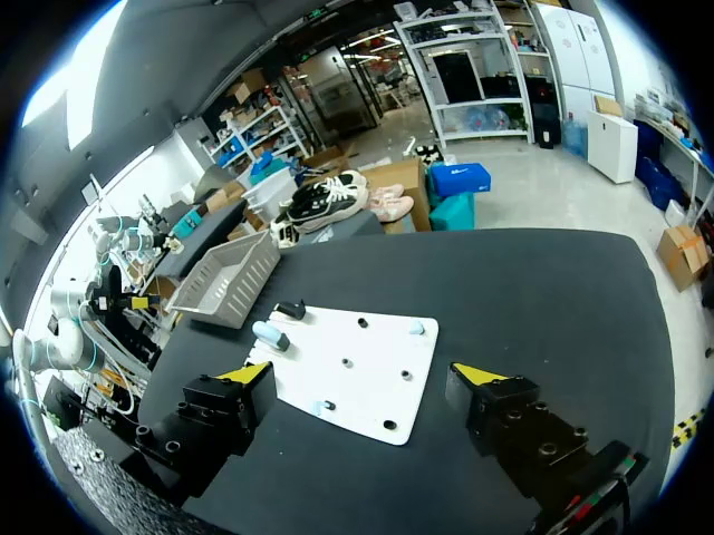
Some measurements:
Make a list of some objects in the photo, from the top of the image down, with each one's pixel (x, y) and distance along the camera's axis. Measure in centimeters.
- cardboard box: [408, 173], 113.4 cm
- blue box: [471, 177], 110.7 cm
- pink shoe: [395, 191], 97.9 cm
- black sneaker: [304, 193], 83.6 cm
- black sneaker: [335, 203], 77.7 cm
- pink shoe: [386, 210], 88.5 cm
- blue box: [456, 212], 112.8 cm
- gray plastic basket: [224, 285], 61.9 cm
- light blue plastic peg: [416, 328], 27.4 cm
- light blue plastic peg: [266, 332], 31.9 cm
- white pegboard: [364, 373], 27.2 cm

